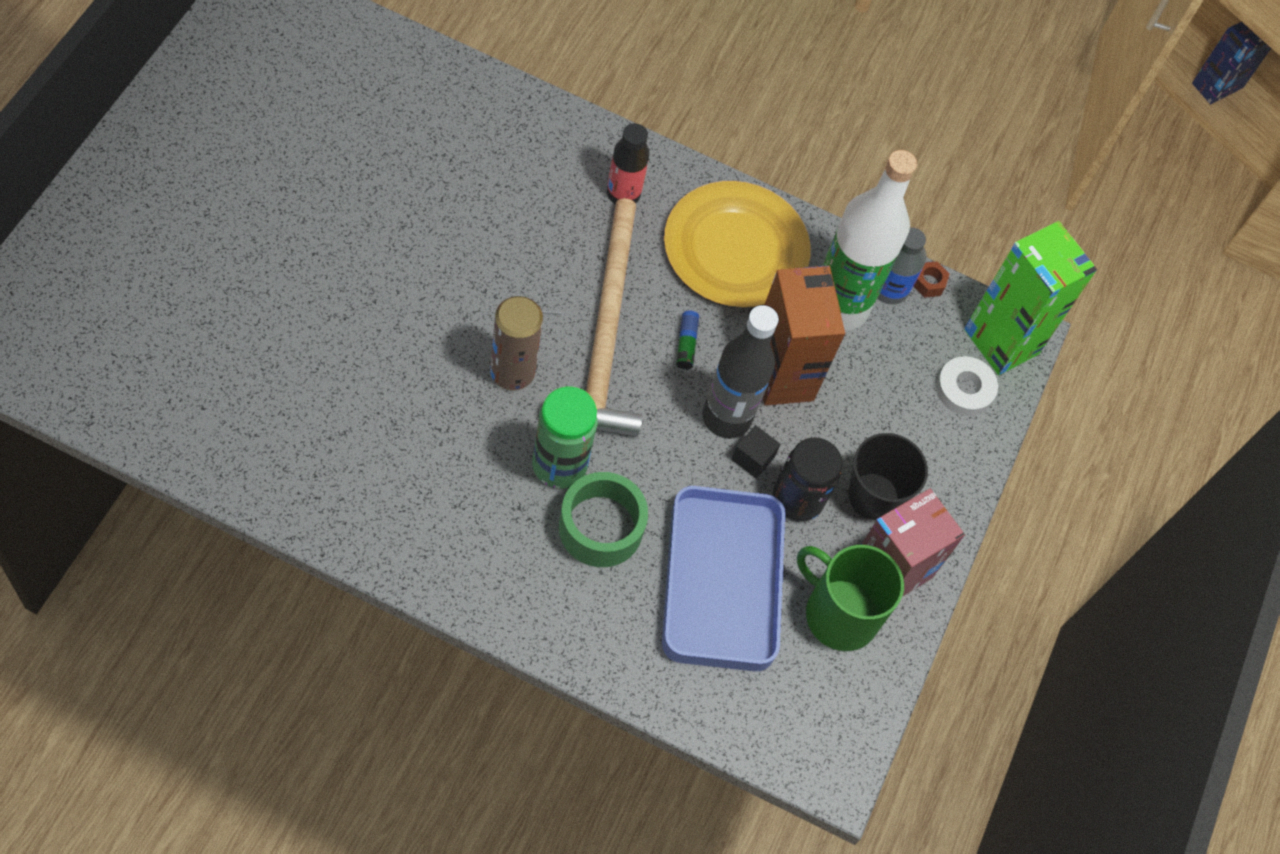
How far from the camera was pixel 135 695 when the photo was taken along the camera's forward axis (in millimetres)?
2584

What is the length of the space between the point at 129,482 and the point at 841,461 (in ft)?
2.599

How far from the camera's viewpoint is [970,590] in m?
2.827

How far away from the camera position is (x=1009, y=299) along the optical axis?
1992 millimetres

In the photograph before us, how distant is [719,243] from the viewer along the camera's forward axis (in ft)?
6.950

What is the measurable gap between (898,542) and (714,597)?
0.723 feet

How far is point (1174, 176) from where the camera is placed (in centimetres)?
326.0

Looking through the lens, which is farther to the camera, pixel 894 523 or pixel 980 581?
pixel 980 581

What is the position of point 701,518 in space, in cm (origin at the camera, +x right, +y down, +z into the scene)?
(7.0, 10.4, 195.2)

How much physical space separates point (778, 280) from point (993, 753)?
1.117 metres

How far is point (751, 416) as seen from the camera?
1.968 meters

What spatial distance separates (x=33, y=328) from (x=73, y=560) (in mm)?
794

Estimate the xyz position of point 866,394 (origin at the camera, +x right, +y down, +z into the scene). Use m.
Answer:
(0.271, -0.039, 2.053)

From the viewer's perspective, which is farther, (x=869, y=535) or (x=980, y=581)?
(x=980, y=581)

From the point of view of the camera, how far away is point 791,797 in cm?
182.4

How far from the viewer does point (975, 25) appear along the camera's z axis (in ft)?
11.044

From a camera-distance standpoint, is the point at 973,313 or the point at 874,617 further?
the point at 973,313
